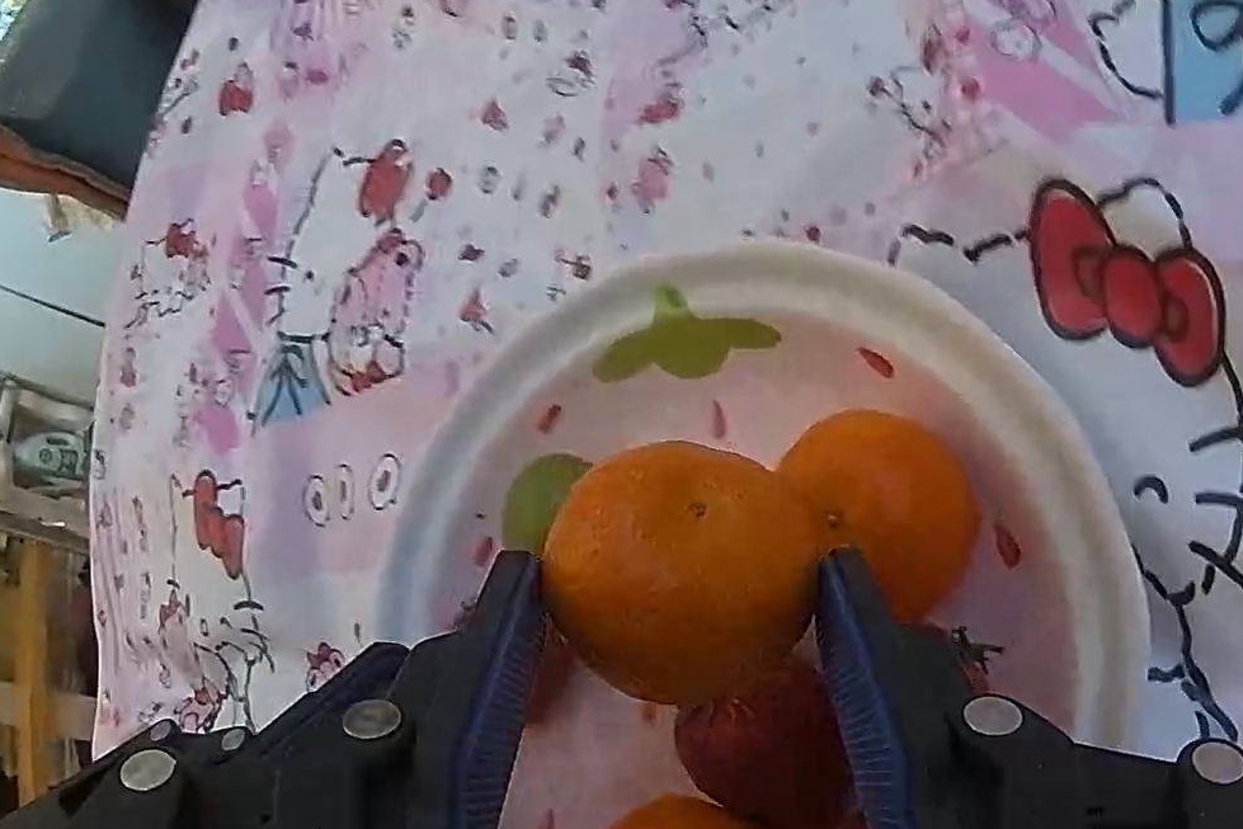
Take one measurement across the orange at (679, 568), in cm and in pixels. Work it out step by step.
Physical span: about 4.0 cm
Edges: (647, 700), (710, 448)
Span in pixels = sqrt((710 - 647)^2 + (700 - 448)^2) = 260 px
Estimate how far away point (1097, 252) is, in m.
0.135
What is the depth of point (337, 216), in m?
0.308
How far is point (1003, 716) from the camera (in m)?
0.074
